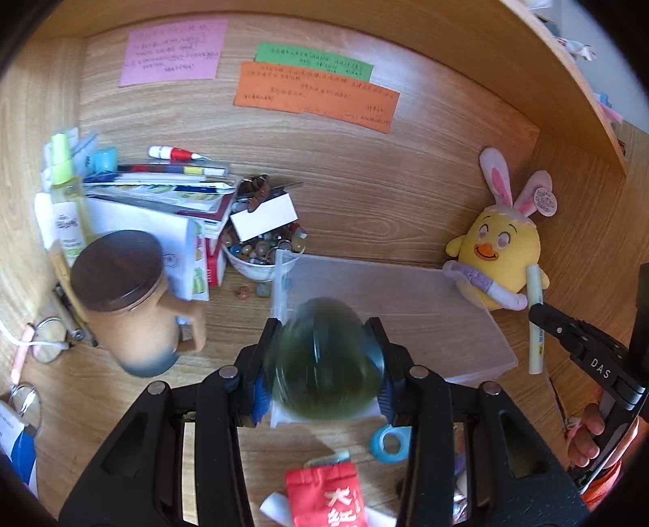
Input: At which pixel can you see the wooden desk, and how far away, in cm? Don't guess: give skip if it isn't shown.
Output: (345, 195), 35.5 centimetres
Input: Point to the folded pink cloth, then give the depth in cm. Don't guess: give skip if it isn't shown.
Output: skip
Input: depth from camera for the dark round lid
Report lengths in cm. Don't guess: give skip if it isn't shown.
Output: 13.0 centimetres
